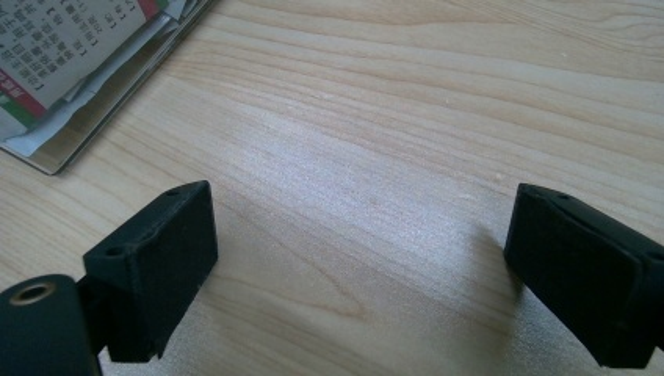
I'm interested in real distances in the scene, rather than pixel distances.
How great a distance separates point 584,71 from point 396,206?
9.6 centimetres

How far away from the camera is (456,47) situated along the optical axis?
0.449 feet

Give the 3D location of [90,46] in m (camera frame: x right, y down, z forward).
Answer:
(-0.073, -0.043, 0.103)

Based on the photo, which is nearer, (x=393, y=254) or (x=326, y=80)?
(x=393, y=254)

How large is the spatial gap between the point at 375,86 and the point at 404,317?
0.267 feet

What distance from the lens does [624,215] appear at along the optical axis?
10.5cm

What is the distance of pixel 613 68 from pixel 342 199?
0.120 meters

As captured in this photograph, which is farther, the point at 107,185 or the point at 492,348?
the point at 107,185

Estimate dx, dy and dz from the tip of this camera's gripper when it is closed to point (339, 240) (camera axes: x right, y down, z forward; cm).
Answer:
(-0.7, 0.9, -1.1)

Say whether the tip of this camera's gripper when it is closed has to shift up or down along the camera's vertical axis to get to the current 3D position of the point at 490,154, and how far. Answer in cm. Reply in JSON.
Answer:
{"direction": "up", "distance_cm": 1.8}

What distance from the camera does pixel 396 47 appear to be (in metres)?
0.137

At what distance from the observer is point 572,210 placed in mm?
72

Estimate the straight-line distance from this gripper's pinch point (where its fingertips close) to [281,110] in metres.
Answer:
0.045

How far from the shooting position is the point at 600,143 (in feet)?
0.382

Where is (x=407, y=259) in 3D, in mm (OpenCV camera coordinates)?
(22, 21, 99)

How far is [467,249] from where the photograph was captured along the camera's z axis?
0.329 feet

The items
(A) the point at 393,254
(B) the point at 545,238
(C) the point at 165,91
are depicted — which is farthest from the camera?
(C) the point at 165,91

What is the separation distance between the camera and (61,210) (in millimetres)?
106

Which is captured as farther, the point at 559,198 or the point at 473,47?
the point at 473,47

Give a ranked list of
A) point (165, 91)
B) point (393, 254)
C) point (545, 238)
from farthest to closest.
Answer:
point (165, 91) > point (393, 254) > point (545, 238)

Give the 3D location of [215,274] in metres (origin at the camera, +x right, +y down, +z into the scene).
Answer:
(-0.033, 0.025, 0.097)

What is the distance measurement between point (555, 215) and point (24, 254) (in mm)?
142

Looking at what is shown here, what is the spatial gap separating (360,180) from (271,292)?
44 mm

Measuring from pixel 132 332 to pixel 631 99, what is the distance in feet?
0.557

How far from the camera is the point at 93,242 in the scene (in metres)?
0.102

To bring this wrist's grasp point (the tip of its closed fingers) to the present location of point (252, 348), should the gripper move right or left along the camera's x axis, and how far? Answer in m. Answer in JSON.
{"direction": "left", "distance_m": 0.029}

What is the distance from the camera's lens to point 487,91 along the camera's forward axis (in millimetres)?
127
